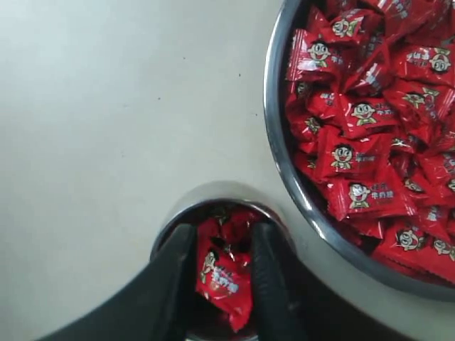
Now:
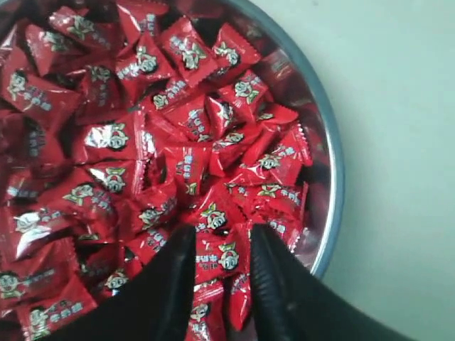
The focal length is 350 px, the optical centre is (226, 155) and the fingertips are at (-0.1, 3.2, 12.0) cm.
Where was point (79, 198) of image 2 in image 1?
[416, 102]
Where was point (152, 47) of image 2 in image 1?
out of view
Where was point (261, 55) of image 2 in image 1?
out of view
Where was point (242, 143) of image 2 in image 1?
out of view
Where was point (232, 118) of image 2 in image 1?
out of view
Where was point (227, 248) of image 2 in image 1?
out of view
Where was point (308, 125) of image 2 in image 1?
out of view
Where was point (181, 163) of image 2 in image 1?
out of view
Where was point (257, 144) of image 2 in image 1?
out of view
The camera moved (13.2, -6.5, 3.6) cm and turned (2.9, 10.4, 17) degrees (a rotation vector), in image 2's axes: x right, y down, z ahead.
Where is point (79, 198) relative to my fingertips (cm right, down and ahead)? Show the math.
Match in image 1: (416, 102)
Lens distortion: small
Corrected for the turn = (416, 102) rotated by (-2.9, -10.4, -17) degrees = (321, 83)
Parallax in x = 321 − 79 = 242 px
Pixels from centre = 321 − 226 = 95 px
Depth = (focal length × move right − pixels from centre × move ahead) / parallax = (350 × 13.2 − 95 × 3.6) / 242 = (4620 − 342) / 242 = 4278 / 242 = 17.7 cm
Right of the camera = (x − centre x) × depth / focal length = (79 − 226) × 17.7 / 350 = -7.4 cm
Down from the camera = (y − centre y) × depth / focal length = (198 − 155) × 17.7 / 350 = 2.2 cm
Offset = (right, down, depth) − fingertips = (-7.4, 2.2, 17.7) − (-0.1, 3.2, 12.0) = (-7.3, -1.0, 5.7) cm
If I closed now, would that point be between the fingertips? no
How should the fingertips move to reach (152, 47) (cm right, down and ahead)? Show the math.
Match in image 1: out of view, so can't triangulate
Depth ≈ 20.6 cm
Right of the camera = (x − centre x) × depth / focal length = (152 − 226) × 20.6 / 350 = -4.4 cm
Down from the camera = (y − centre y) × depth / focal length = (47 − 155) × 20.6 / 350 = -6.4 cm
Offset = (right, down, depth) − fingertips = (-4.4, -6.4, 20.6) − (-0.1, 3.2, 12.0) = (-4.3, -9.6, 8.6) cm
If I closed now, would that point be between the fingertips? no
